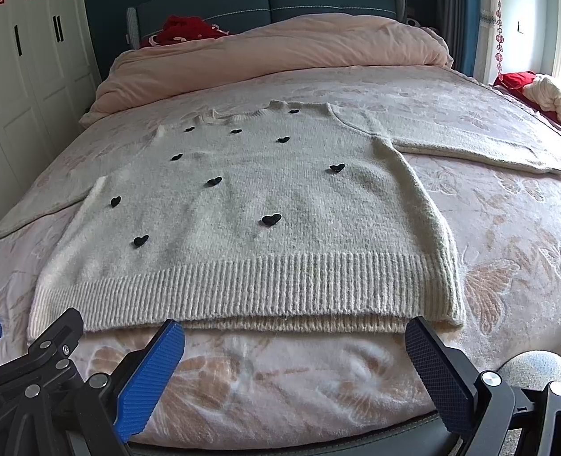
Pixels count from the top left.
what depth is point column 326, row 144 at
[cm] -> In camera coordinates, point column 326, row 144 has a depth of 44 centimeters.
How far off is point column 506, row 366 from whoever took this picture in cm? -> Point column 506, row 366 sits 16 centimeters from the camera.
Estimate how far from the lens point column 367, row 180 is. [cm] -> In this image, the depth of point column 367, row 180 is roughly 35 centimeters.
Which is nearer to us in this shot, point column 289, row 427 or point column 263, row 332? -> Of point column 263, row 332 and point column 289, row 427, the one nearer the lens is point column 289, row 427.
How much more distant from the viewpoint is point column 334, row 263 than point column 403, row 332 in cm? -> Relative to point column 403, row 332, point column 334, row 263 is further back by 5 centimeters.
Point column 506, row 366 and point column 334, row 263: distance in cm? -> In the real scene, point column 506, row 366 and point column 334, row 263 are separated by 20 centimeters, point to point.
